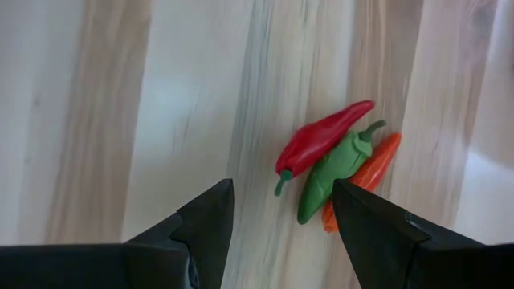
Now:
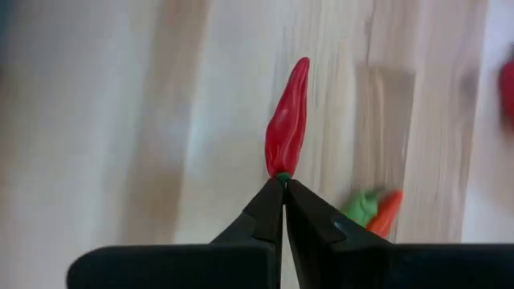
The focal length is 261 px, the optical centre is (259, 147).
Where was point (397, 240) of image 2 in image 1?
[391, 189]
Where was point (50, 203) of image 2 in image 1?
out of view
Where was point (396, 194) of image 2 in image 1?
[394, 135]
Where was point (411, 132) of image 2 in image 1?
[415, 64]
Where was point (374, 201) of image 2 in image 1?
[369, 143]
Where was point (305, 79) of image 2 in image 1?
out of view
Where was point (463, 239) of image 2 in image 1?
[462, 191]
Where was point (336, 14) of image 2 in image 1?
out of view
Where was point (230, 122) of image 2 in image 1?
[197, 35]
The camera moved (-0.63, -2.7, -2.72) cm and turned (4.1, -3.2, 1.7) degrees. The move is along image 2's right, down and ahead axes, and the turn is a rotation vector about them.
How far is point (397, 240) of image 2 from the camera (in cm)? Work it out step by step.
In image 1: (391, 189)
Lens distortion: small
Corrected for the turn = (391, 189) rotated by (-4.1, 3.2, -1.7) degrees = (413, 206)
Shift in y = 206 − 240 = -34 px
Pixels from centre = 206 − 147 = 59 px
Depth = (focal length × move down − pixels from centre × move ahead) / shift = (261 × (-2.7) − 59 × (-2.72)) / (-34) = (-704.7 − (-160.48)) / (-34) = -544.22 / (-34) = 16.0 cm
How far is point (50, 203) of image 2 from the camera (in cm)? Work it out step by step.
In image 1: out of view, so can't triangulate
Estimated depth ≈ 13.7 cm
